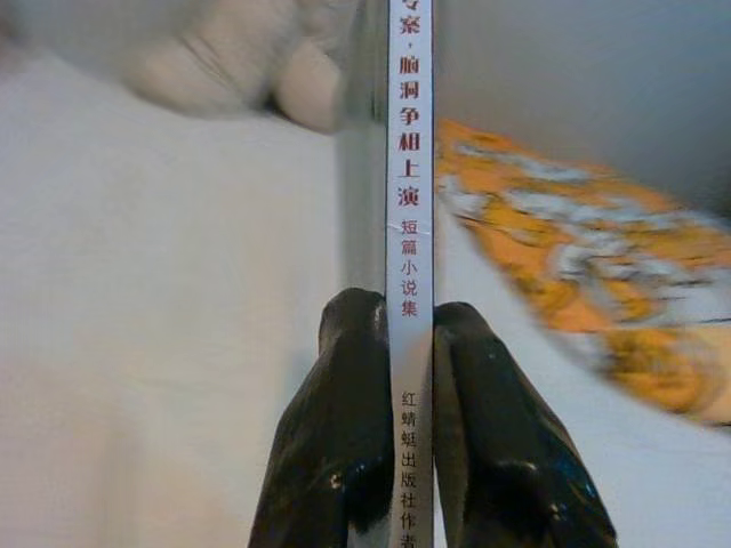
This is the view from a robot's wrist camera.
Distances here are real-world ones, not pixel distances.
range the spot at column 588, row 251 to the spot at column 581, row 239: 5.2 centimetres
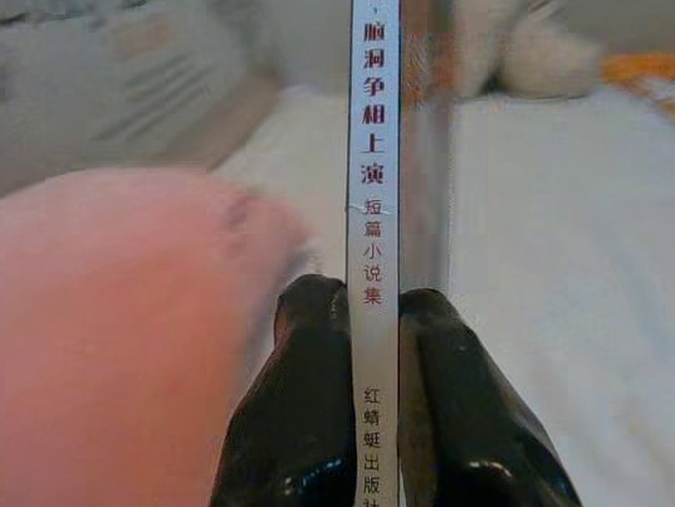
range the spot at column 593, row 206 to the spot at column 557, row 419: 35.2 centimetres
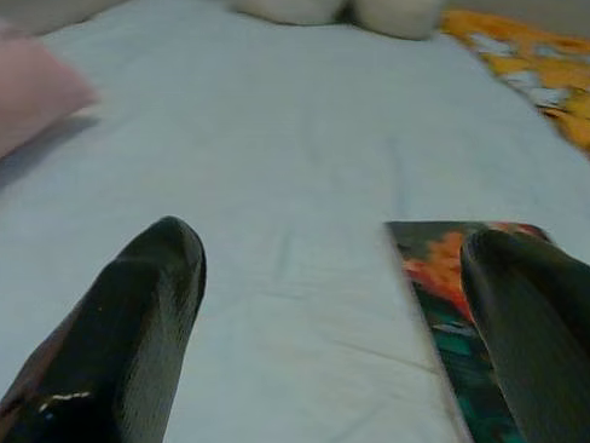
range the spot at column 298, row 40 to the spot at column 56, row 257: 65.7 centimetres
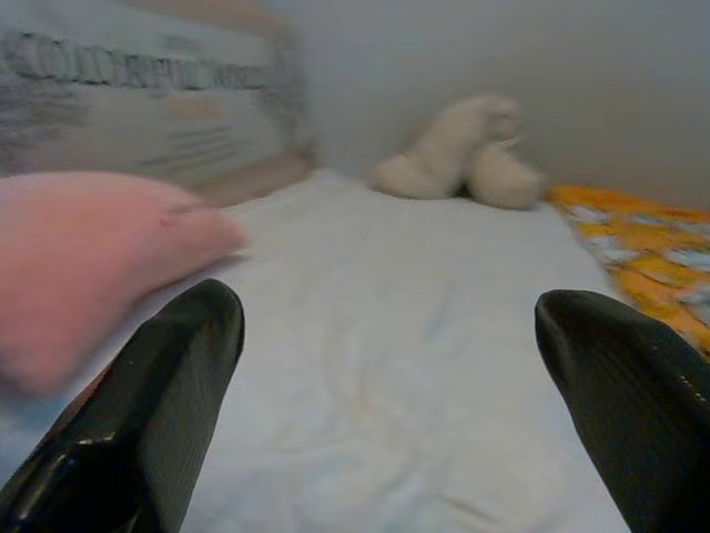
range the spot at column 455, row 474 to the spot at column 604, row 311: 32.4 centimetres
